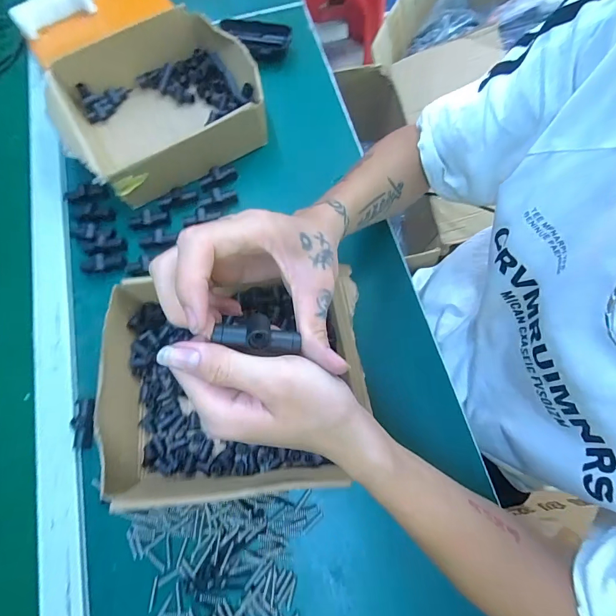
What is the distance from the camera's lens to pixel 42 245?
1.426 ft

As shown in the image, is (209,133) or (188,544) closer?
(188,544)

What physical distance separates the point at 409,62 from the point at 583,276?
0.568 metres

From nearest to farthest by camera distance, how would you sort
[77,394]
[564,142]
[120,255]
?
1. [564,142]
2. [77,394]
3. [120,255]

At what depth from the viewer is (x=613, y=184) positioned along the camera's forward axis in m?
0.228

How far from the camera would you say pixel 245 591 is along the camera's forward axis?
322 millimetres

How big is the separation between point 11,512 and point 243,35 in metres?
0.795

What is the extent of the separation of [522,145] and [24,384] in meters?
0.759

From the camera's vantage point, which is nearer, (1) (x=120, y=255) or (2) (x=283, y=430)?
(2) (x=283, y=430)

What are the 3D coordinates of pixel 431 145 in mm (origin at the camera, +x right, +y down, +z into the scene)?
(123, -162, 345)

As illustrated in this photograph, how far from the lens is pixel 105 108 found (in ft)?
1.607

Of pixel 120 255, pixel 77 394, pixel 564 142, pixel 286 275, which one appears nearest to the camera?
pixel 286 275

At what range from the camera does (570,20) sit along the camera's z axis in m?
0.229

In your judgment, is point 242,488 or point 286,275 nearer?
point 286,275

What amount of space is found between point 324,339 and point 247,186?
1.074 feet

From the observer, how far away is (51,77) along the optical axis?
44.1cm

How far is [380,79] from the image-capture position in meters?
0.649

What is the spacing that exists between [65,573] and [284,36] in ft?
2.309

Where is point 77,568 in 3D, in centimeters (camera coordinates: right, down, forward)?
(-21.7, 24.5, 33.2)

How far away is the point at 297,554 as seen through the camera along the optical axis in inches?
13.21

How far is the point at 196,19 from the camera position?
466 mm

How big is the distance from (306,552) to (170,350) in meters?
0.271

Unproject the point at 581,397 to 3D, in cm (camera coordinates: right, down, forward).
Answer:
(22.0, 7.2, 28.3)
